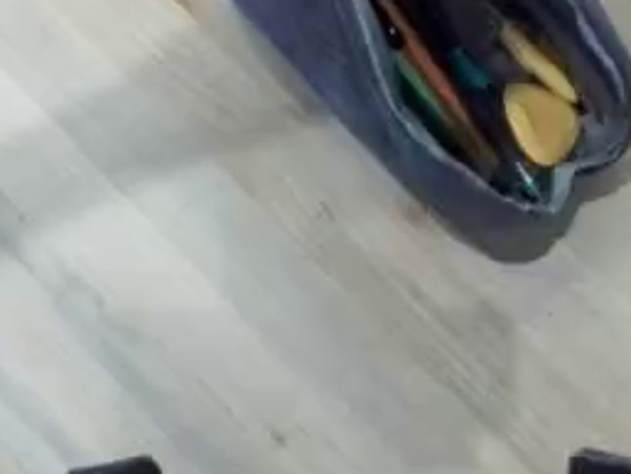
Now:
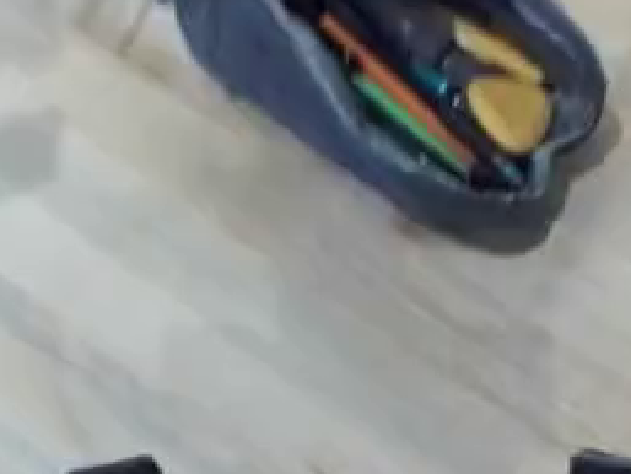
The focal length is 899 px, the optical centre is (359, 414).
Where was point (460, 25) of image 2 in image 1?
[507, 29]
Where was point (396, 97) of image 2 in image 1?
[431, 84]
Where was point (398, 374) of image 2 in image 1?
[376, 356]
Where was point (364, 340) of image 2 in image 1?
[348, 315]
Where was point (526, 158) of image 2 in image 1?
[547, 172]
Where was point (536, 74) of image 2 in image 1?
[570, 94]
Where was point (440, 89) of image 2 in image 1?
[478, 86]
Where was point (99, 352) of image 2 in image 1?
[71, 269]
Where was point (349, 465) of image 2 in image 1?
[308, 436]
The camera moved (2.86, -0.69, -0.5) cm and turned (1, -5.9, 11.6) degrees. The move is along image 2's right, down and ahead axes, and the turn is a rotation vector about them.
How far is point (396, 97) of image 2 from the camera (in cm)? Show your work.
Same point in image 1: (431, 84)
Lens distortion: small
Corrected for the turn = (431, 84) rotated by (-1, 5.9, -11.6) degrees = (457, 81)
Shift in x = 457 - 396 = 61 px
Pixels from centre = 457 - 359 = 98 px
Depth = (focal length × move right - pixels from centre × move ahead) / shift = (899 × 2.86 - 98 × (-0.5)) / 61 = (2571.14 - (-49)) / 61 = 2620.14 / 61 = 43.0 cm
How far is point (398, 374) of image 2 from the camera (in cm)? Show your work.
Same point in image 1: (376, 356)
Lens distortion: small
Corrected for the turn = (376, 356) rotated by (-1, 5.9, -11.6) degrees = (458, 360)
Shift in x = 458 - 398 = 60 px
Pixels from centre = 458 - 359 = 99 px
Depth = (focal length × move right - pixels from centre × move ahead) / shift = (899 × 2.86 - 99 × (-0.5)) / 60 = (2571.14 - (-49.5)) / 60 = 2620.64 / 60 = 43.7 cm
